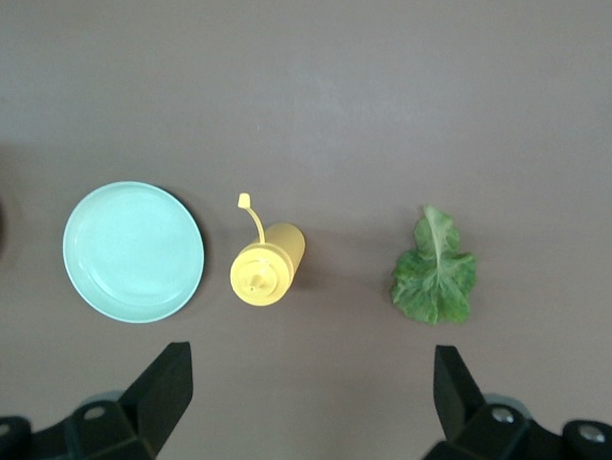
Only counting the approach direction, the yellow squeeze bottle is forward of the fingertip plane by 0.25 metres.
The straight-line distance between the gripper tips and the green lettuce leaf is 0.42 metres.
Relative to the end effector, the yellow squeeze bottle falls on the left.
